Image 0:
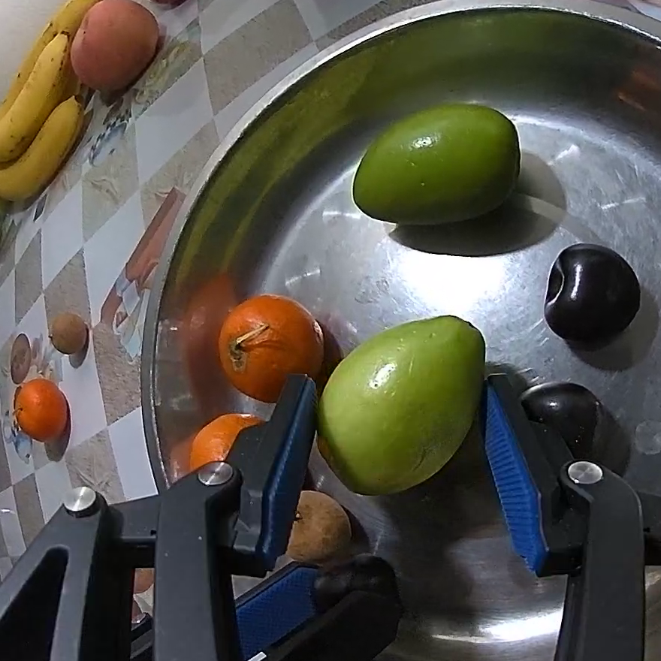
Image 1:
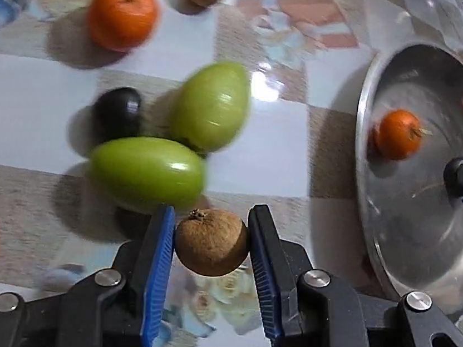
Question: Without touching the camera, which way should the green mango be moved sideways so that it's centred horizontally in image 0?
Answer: left

